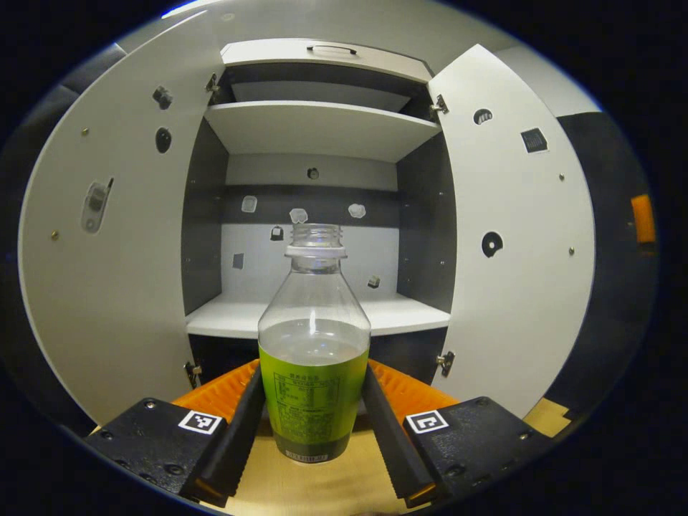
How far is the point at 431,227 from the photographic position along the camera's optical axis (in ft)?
1.58

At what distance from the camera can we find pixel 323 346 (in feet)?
0.31

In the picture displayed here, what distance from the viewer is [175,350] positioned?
0.22 meters

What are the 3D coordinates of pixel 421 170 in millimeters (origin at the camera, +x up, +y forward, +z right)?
(241, 507, 198)

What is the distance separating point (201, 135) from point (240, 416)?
1.504 feet

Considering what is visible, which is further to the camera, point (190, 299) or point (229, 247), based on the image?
point (229, 247)

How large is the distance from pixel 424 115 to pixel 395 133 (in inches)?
4.18

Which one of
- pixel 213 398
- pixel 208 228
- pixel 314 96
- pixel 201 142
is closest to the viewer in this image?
pixel 213 398

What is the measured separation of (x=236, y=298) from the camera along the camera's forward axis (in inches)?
18.92

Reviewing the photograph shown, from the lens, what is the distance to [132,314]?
0.14 metres

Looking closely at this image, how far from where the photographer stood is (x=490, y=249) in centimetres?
29.4

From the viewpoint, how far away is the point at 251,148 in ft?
1.63

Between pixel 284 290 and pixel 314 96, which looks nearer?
pixel 284 290

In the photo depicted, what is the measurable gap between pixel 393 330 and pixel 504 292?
191mm

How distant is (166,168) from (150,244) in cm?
11.1

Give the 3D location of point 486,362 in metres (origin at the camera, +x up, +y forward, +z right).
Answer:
(-0.176, 0.264, 0.223)

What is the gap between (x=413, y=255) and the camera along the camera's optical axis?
563 mm

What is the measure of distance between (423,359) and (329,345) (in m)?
0.44

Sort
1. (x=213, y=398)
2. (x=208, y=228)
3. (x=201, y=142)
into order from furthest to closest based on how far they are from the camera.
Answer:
(x=208, y=228) → (x=201, y=142) → (x=213, y=398)

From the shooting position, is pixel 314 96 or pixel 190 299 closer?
pixel 190 299

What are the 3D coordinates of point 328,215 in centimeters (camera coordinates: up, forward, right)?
(12.8, 59.4, -3.9)

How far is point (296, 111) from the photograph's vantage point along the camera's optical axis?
1.138ft

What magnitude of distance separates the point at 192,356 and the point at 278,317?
1.000 ft
